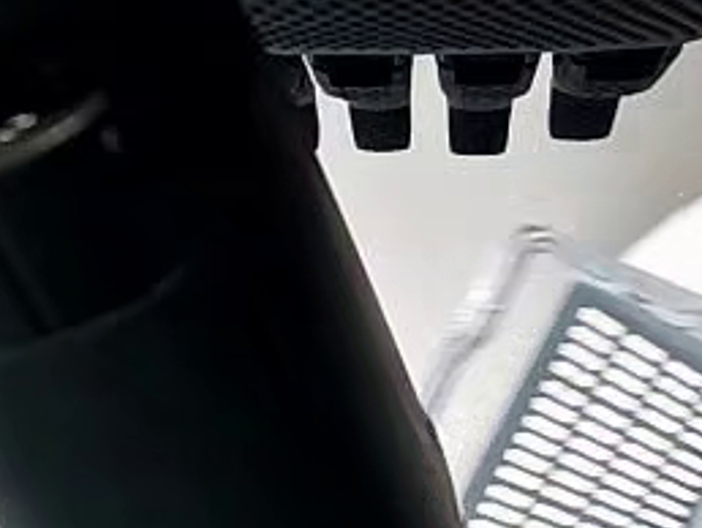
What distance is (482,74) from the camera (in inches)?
5.57

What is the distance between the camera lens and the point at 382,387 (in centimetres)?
7.0

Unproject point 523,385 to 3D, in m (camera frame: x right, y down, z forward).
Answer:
(0.128, 0.088, 0.589)

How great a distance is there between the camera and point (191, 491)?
61mm

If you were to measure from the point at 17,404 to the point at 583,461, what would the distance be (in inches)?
23.96

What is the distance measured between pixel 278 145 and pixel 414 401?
3.1 centimetres

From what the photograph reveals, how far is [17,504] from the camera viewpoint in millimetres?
63

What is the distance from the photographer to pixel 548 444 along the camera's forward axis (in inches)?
23.89

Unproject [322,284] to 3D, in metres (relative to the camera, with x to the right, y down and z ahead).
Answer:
(-0.002, 0.002, 0.064)

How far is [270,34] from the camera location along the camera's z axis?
78 mm

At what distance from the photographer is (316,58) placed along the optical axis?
121mm

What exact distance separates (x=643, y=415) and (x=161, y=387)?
2.018 ft

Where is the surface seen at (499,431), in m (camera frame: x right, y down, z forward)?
(0.110, 0.122, 0.587)

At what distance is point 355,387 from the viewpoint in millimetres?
67

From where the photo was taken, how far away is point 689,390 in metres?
0.615

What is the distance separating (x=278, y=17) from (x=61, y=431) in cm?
3.8

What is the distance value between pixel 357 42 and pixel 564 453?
0.576 metres
